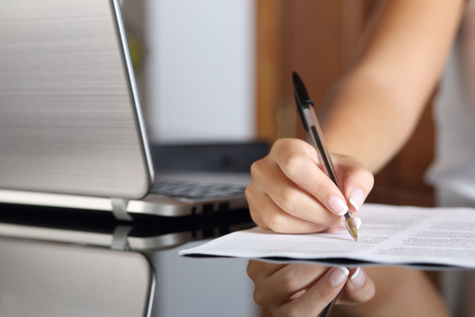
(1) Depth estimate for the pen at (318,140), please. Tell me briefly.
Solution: 53.8 cm, roughly.
